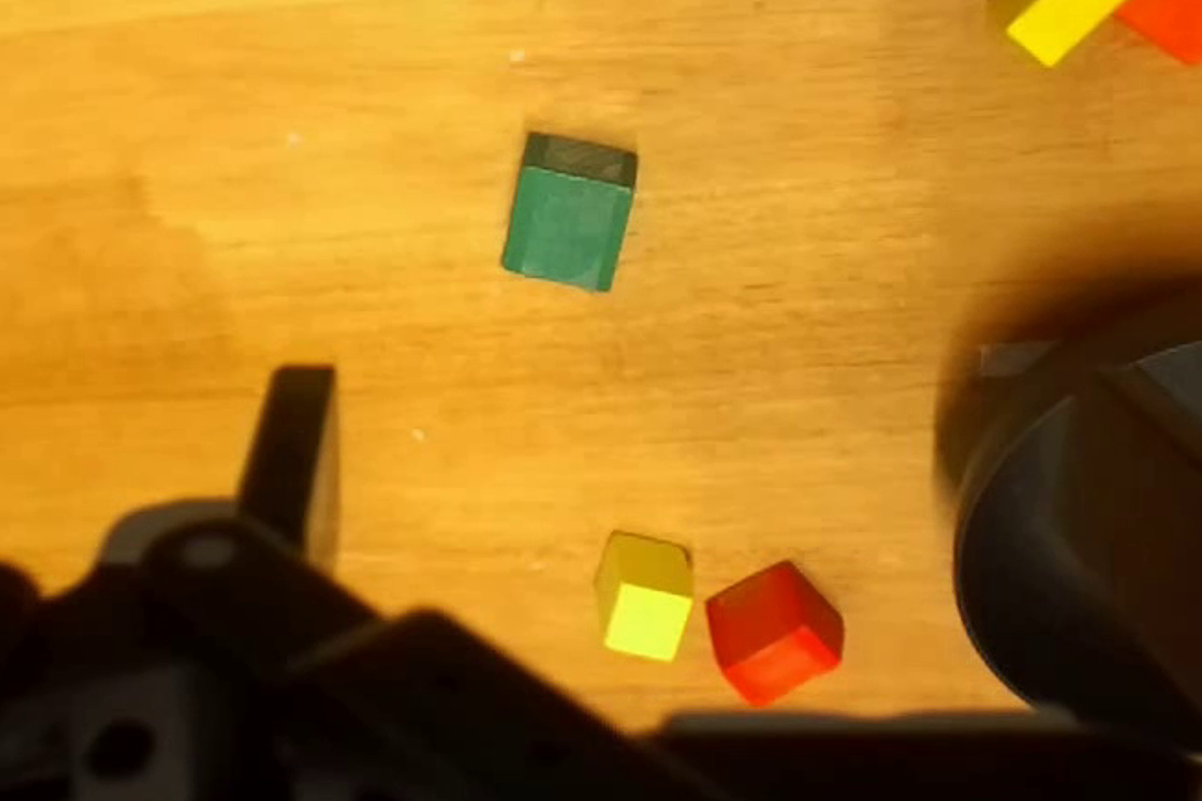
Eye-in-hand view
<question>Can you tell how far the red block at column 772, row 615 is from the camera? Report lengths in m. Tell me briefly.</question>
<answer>Looks like 0.512 meters.</answer>
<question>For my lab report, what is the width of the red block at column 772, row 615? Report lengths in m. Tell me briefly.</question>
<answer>The red block at column 772, row 615: about 0.047 meters.</answer>
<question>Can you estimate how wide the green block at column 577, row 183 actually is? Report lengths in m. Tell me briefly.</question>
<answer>0.036 meters</answer>
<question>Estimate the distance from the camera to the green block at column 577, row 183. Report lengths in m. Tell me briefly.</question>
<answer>0.426 meters.</answer>
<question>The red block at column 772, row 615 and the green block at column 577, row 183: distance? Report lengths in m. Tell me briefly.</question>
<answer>0.196 meters</answer>
